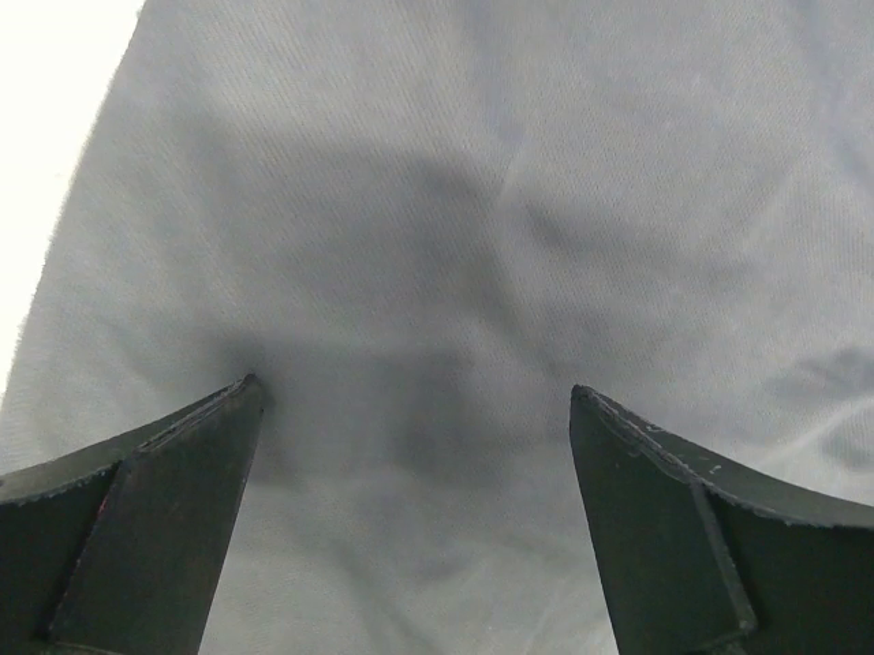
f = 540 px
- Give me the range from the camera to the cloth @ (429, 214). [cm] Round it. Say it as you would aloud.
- sixteen centimetres
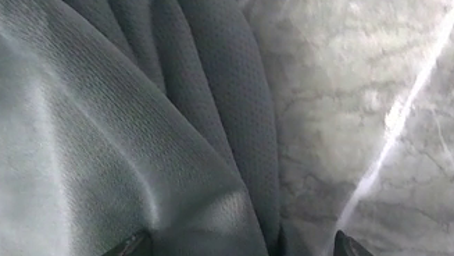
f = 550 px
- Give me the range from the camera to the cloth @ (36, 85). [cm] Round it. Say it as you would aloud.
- thirteen centimetres
